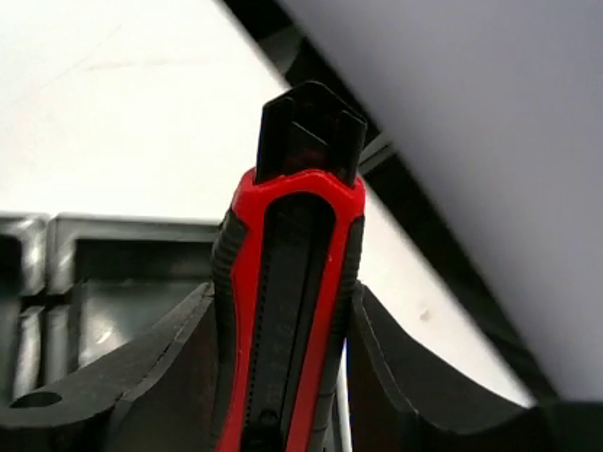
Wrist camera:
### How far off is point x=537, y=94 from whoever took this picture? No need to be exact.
roughly 11 inches

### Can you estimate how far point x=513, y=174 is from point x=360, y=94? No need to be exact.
roughly 5 inches

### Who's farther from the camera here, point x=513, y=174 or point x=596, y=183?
point x=513, y=174

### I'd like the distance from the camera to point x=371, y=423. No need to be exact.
roughly 3 inches

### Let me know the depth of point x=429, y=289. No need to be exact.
roughly 14 inches

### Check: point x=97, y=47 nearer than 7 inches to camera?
no

